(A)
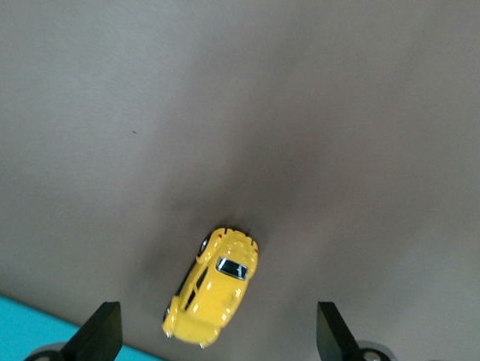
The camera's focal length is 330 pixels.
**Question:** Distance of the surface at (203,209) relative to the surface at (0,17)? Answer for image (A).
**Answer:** 18.4 centimeters

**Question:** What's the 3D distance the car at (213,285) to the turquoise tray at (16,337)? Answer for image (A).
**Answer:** Close to 13.9 centimeters.

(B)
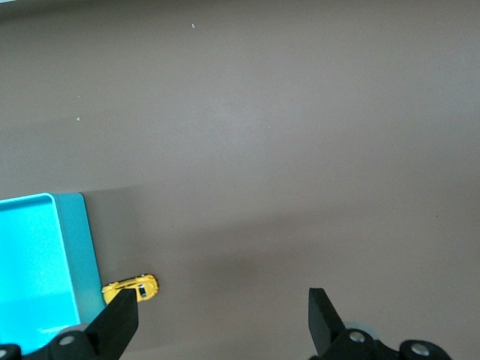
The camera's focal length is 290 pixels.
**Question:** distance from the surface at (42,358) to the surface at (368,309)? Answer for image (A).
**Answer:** About 29.8 centimeters apart.

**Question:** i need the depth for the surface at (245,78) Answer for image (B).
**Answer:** The camera is 54.8 centimeters from the surface at (245,78).

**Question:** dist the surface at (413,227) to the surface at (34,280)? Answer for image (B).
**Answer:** About 76.4 centimeters apart.

